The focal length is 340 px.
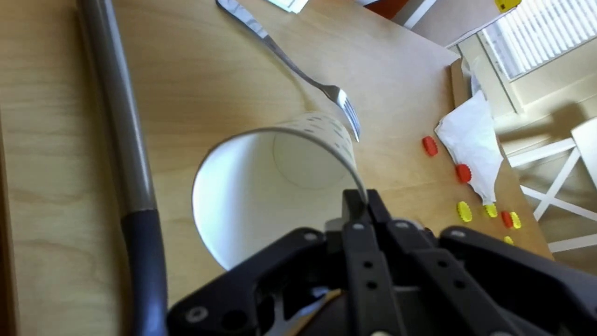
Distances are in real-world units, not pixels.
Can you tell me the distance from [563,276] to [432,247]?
35 mm

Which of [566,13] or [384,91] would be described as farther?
[566,13]

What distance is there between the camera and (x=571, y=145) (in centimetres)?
120.4

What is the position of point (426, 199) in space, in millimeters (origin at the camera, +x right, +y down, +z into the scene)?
(162, 38, 444)

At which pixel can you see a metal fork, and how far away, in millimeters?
[298, 70], 362 millimeters

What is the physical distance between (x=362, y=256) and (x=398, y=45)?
1.878ft

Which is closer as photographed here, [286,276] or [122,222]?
[286,276]

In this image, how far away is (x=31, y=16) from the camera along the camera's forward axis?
0.21m

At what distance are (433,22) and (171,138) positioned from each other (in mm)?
1396

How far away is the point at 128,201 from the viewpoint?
18.2cm

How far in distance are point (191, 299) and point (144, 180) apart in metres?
0.12

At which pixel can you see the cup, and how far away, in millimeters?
(261, 196), 211 millimeters

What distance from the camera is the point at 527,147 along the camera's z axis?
1.37m

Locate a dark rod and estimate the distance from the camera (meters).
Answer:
(123, 154), 0.190 meters

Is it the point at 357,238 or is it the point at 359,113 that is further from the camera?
the point at 359,113

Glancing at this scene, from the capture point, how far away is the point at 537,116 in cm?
135.2

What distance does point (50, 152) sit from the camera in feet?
0.62

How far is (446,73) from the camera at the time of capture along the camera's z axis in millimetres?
719

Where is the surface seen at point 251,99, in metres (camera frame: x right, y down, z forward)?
(-0.045, -0.064, 0.308)

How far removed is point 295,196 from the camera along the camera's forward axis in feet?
0.74
